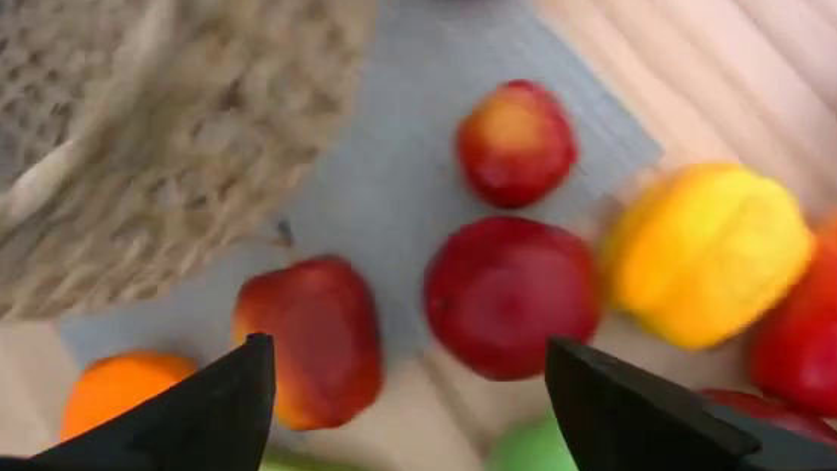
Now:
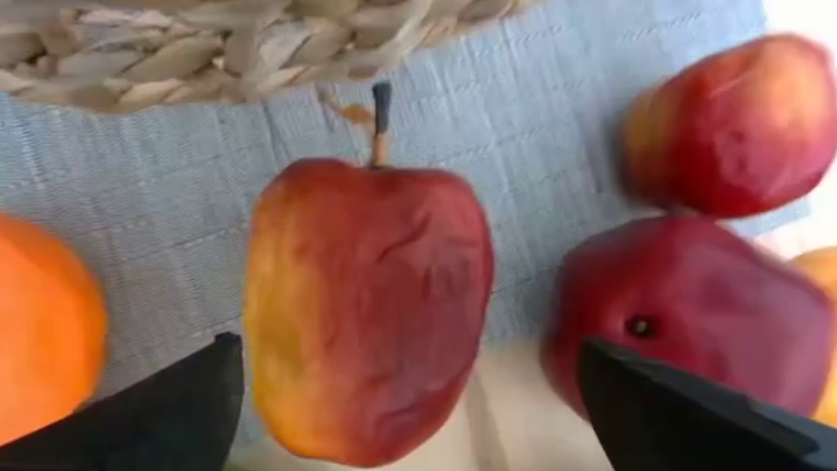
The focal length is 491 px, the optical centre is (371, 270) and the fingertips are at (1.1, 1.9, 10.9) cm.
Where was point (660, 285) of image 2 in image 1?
[450, 276]
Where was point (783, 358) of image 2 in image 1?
[524, 299]
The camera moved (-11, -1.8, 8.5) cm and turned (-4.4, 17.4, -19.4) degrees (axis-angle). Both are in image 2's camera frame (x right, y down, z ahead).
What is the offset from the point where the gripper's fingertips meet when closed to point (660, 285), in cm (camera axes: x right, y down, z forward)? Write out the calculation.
Same point in image 1: (450, 276)
Lens distortion: small
Without the rotation = (450, 276) rotated by (4.4, -17.4, 19.4) degrees = (302, 239)
Disparity in x = 302 - 660 = -358 px
Pixels from centre = 302 - 371 = -69 px
Depth = (focal length × move right - pixels from centre × move ahead) / disparity = (491 × (-11) - (-69) × 8.5) / (-358) = (-5401 - (-586.5)) / (-358) = -4814.5 / (-358) = 13.4 cm
Right of the camera = (x - centre x) × depth / focal length = (660 - 371) × 13.4 / 491 = 7.9 cm
Down from the camera = (y - centre y) × depth / focal length = (285 - 270) × 13.4 / 491 = 0.4 cm
Offset = (right, down, depth) - fingertips = (7.9, 0.4, 13.4) - (1.1, 1.9, 10.9) = (6.8, -1.5, 2.5) cm
Would closing now pinch that exact spot? no
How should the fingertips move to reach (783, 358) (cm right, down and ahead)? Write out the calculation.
Same point in image 1: (524, 299)
Lens distortion: small
Without the rotation = (524, 299) rotated by (4.4, -17.4, 19.4) degrees = (361, 284)
Disparity in x = 361 - 783 = -422 px
Pixels from centre = 361 - 371 = -10 px
Depth = (focal length × move right - pixels from centre × move ahead) / disparity = (491 × (-11) - (-10) × 8.5) / (-422) = (-5401 - (-85)) / (-422) = -5316 / (-422) = 12.6 cm
Right of the camera = (x - centre x) × depth / focal length = (783 - 371) × 12.6 / 491 = 10.6 cm
Down from the camera = (y - centre y) × depth / focal length = (358 - 270) × 12.6 / 491 = 2.3 cm
Offset = (right, down, depth) - fingertips = (10.6, 2.3, 12.6) - (1.1, 1.9, 10.9) = (9.5, 0.4, 1.7) cm
Would closing now pinch that exact spot? no
